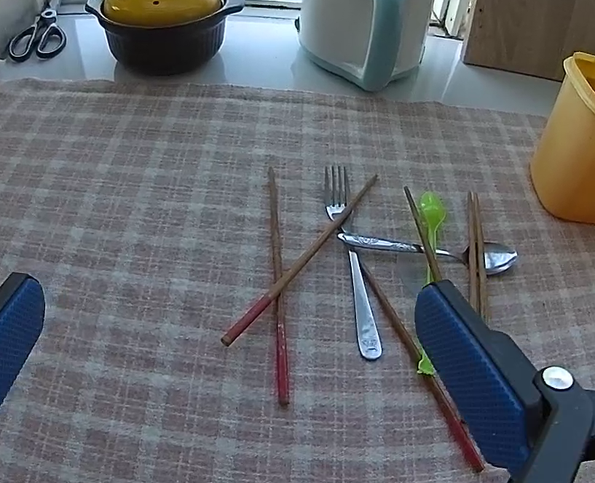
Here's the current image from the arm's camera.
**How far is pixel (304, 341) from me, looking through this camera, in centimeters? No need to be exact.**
32 cm.

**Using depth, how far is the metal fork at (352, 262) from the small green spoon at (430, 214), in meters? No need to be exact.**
0.09 m.

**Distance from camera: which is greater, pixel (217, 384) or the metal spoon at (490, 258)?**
The metal spoon at (490, 258).

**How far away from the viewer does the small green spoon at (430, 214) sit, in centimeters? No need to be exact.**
38 cm.

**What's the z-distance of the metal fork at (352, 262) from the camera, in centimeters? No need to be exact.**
36 cm.

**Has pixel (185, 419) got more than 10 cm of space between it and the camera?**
Yes.

